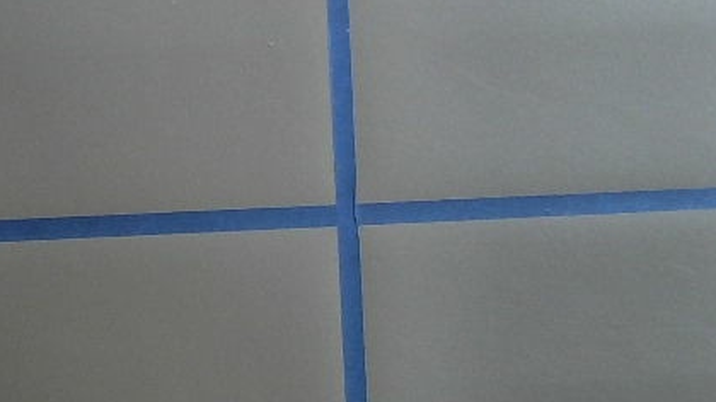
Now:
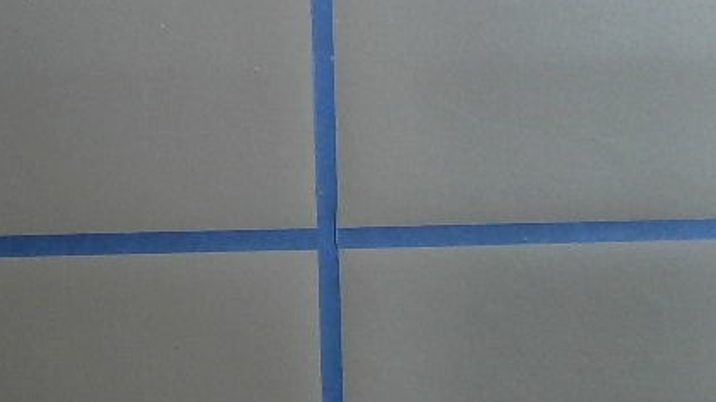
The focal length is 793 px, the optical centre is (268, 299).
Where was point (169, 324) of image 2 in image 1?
[188, 306]
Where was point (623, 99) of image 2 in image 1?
[646, 66]
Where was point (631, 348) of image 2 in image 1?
[659, 320]
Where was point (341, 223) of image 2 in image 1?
[360, 199]
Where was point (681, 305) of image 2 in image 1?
[709, 276]
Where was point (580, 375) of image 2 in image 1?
[607, 349]
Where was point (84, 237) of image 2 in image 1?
[99, 219]
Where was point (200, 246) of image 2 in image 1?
[217, 225]
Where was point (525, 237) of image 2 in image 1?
[549, 209]
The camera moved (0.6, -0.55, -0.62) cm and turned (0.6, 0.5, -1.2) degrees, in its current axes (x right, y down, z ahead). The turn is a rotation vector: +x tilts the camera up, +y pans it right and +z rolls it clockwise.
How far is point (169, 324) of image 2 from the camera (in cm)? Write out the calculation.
Same point in image 1: (188, 306)
Lens distortion: small
With the camera's turn undone = (188, 306) rotated by (-0.6, -0.5, 1.2) degrees = (181, 313)
Parallax in x = 181 - 169 = 12 px
Pixels from centre = 181 - 268 = -87 px
Depth = (focal length × move right - pixels from centre × move ahead) / parallax = (793 × 0.6 - (-87) × (-0.62)) / 12 = (475.8 - 53.94) / 12 = 421.86 / 12 = 35.2 cm
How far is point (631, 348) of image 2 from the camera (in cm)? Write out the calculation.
Same point in image 1: (659, 320)
Lens distortion: small
With the camera's turn undone = (659, 320) rotated by (-0.6, -0.5, 1.2) degrees = (650, 336)
Parallax in x = 650 - 631 = 19 px
Pixels from centre = 650 - 268 = 382 px
Depth = (focal length × move right - pixels from centre × move ahead) / parallax = (793 × 0.6 - 382 × (-0.62)) / 19 = (475.8 - (-236.84)) / 19 = 712.64 / 19 = 37.5 cm
